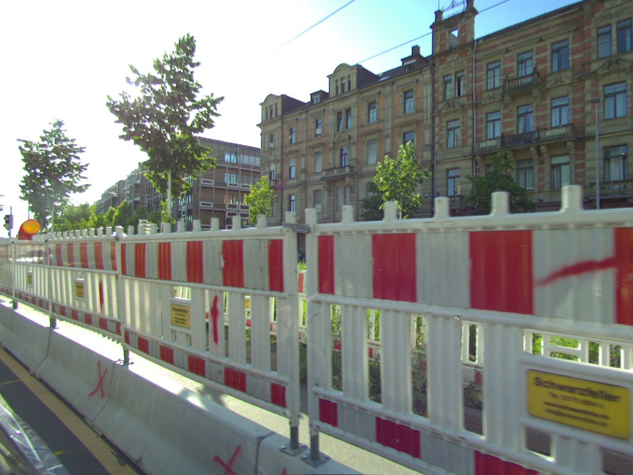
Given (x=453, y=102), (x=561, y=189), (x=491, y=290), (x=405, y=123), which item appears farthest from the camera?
(x=561, y=189)

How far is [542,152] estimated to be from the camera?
25881mm

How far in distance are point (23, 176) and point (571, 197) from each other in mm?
29197

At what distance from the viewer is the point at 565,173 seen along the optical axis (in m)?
25.3

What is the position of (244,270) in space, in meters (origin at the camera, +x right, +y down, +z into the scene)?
(-4.27, 1.94, 23.87)

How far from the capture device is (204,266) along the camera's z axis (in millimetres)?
26547

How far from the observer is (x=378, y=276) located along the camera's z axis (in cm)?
1551

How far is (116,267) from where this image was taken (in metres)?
3.56

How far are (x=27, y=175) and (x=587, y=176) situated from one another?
2937 cm

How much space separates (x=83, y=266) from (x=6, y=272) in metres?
4.10

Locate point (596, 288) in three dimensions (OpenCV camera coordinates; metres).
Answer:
(7.74, 1.37, 10.54)

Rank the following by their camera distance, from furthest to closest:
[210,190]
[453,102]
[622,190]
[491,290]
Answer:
[622,190] → [491,290] → [210,190] → [453,102]

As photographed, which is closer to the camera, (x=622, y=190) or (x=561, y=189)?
(x=622, y=190)

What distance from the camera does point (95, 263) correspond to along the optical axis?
4.01 m

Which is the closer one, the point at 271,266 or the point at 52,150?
the point at 52,150

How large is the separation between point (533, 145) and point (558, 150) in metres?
1.63

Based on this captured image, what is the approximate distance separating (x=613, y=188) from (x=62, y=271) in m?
28.6

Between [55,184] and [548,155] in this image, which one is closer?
[55,184]

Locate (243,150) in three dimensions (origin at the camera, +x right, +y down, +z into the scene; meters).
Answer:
(-0.41, -0.48, 2.24)

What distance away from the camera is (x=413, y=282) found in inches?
548

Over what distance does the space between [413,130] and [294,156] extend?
142 ft

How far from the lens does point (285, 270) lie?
772 inches

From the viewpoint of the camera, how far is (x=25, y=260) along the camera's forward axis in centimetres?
584
